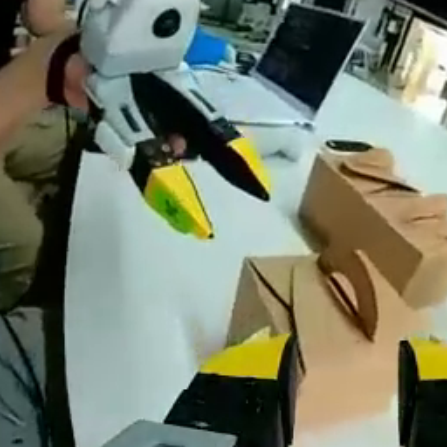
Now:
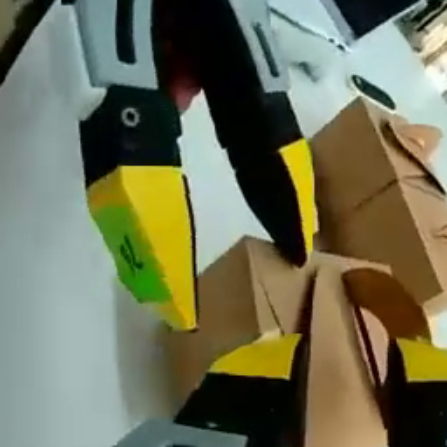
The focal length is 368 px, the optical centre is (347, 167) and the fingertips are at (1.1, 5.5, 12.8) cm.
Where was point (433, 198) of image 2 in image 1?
[403, 198]
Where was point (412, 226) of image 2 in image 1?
[385, 223]
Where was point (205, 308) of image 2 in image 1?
[238, 303]
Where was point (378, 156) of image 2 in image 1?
[346, 190]
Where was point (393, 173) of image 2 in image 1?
[360, 196]
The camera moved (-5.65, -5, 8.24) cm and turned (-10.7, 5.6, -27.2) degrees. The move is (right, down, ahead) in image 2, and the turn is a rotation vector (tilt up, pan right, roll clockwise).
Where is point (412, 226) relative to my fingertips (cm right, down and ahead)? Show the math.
Same point in image 1: (385, 223)
Lens distortion: small
Without the rotation = (385, 223) rotated by (10.7, -5.6, 27.2) degrees = (336, 159)
Shift in x = 336 − 412 = -76 px
Pixels from centre = 336 − 347 = -11 px
Depth = (focal length × move right − pixels from centre × move ahead) / shift = (368 × (-5.65) − (-11) × 8.24) / (-76) = (-2079.2 − (-90.64)) / (-76) = -1988.56 / (-76) = 26.2 cm
Right of the camera ≈ 4.8 cm
Down from the camera ≈ 4.2 cm
From the fingertips = (right, down, depth) − fingertips = (4.8, 4.2, 26.2) − (1.1, 5.5, 12.8) = (3.7, -1.3, 13.4) cm
Would closing now pinch that exact spot? no
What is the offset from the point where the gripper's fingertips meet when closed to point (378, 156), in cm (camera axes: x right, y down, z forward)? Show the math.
Same point in image 1: (346, 190)
Lens distortion: small
Without the rotation = (346, 190) rotated by (10.7, -5.6, 27.2) degrees = (317, 112)
Shift in x = 317 − 378 = -61 px
Pixels from centre = 317 − 347 = -30 px
Depth = (focal length × move right − pixels from centre × move ahead) / shift = (368 × (-5.65) − (-30) × 8.24) / (-61) = (-2079.2 − (-247.2)) / (-61) = -1832 / (-61) = 30.0 cm
Right of the camera = (x − centre x) × depth / focal length = (378 − 347) × 30.0 / 368 = 2.5 cm
Down from the camera = (y − centre y) × depth / focal length = (156 − 167) × 30.0 / 368 = -0.9 cm
From the fingertips = (right, down, depth) − fingertips = (2.5, -0.9, 30.0) − (1.1, 5.5, 12.8) = (1.4, -6.4, 17.2) cm
Would closing now pinch that exact spot? no
